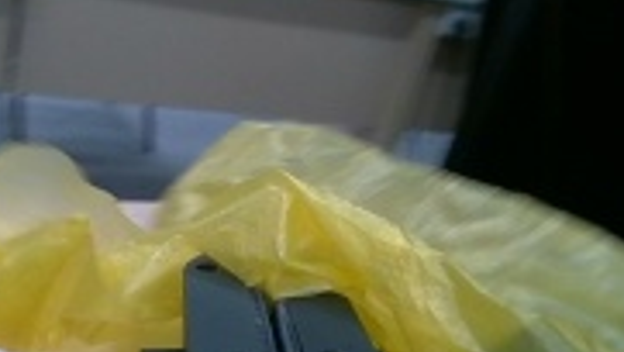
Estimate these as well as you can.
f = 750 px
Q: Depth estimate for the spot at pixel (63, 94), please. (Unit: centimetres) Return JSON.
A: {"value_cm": 158.0}
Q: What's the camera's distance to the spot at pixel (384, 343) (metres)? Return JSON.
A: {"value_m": 0.108}
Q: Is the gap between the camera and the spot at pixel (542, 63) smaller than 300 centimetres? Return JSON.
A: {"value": true}
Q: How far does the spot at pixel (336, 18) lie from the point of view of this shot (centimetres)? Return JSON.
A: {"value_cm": 179.8}
